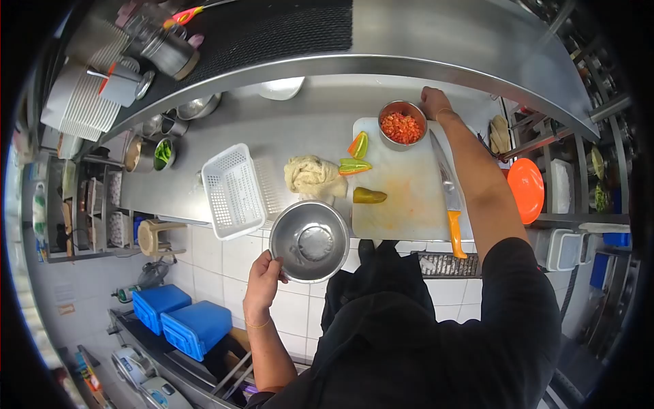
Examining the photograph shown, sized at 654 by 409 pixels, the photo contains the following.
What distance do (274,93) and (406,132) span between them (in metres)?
0.442

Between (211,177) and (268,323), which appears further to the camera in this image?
(211,177)

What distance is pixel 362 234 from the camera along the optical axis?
56.7 centimetres

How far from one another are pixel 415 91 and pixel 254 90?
1.757ft

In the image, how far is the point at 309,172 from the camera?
0.553m

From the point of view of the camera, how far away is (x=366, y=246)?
4.593 feet

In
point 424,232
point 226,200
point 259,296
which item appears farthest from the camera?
point 226,200

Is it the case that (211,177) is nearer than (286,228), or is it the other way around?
(286,228)

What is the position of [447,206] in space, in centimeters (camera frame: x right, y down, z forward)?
(33.2, -0.2, 50.3)

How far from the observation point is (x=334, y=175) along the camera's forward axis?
0.562 m

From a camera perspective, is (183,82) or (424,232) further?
(424,232)

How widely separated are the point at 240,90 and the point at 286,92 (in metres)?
0.192

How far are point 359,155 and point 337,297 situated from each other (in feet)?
1.547

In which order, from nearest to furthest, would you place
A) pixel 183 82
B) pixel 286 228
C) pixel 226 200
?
1. pixel 183 82
2. pixel 286 228
3. pixel 226 200

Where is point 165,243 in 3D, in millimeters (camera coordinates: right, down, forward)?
(-1725, 398, 1747)

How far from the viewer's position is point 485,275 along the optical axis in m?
0.210

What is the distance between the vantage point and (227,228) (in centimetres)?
62.9

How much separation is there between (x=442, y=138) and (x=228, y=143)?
2.377 ft

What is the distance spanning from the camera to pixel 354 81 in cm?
57.4

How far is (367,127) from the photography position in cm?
55.7

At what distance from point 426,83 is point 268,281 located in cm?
72.1

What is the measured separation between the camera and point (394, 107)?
0.517 meters

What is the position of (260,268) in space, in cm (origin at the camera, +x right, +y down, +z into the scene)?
(-13.1, 12.4, 39.4)
